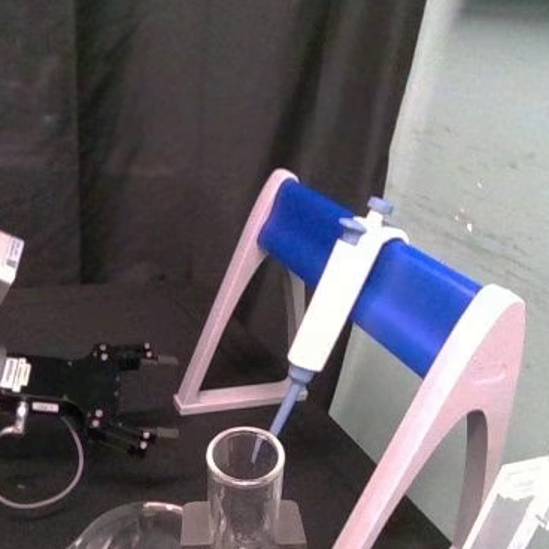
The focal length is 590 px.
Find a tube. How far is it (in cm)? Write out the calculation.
Pixel: (245, 457)
Opposite edges: (211, 533), (275, 533)
Size in the image = 275 - 211 = 64 px
True size: about 1.5 cm
Depth = focal length * true size / size in the image = 590 * 1.5 / 64 = 13.8 cm
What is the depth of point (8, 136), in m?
0.77
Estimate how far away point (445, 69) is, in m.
0.83
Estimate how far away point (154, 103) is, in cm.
83.3
